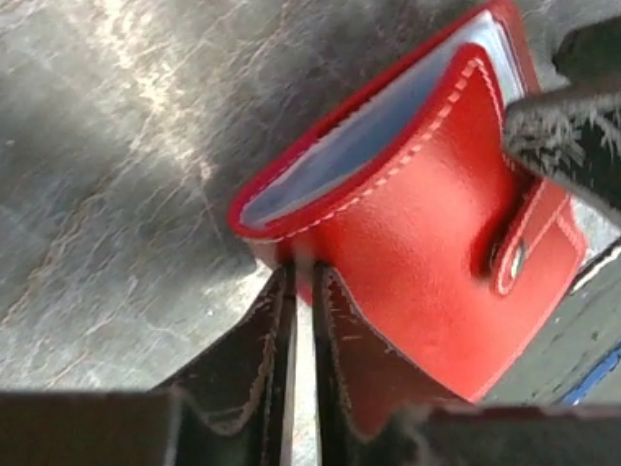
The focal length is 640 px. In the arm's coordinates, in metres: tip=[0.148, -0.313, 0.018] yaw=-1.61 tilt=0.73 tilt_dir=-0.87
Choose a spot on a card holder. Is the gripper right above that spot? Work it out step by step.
Card holder: at (456, 249)
Spot straight below the gripper: (279, 267)
Gap right in the image ≈ 0.030 m
Gap up in the image ≈ 0.009 m
Image right, in the arm's axes = (cos(yaw), sin(yaw)) = (cos(-1.61), sin(-1.61)) = (-0.039, -0.999)
Image up, in the arm's axes = (-sin(yaw), cos(yaw)) = (0.999, -0.039)
Move = gap right × image right + gap up × image up = 0.030 × (-0.039, -0.999) + 0.009 × (0.999, -0.039) = (0.008, -0.030) m
New position = tip + move = (0.148, -0.313) + (0.008, -0.030) = (0.156, -0.343) m
Distance to move = √(0.008² + (-0.030)²) = 0.031 m
Lined up (within 0.02 m)? 0.031 ≥ 0.02, so no
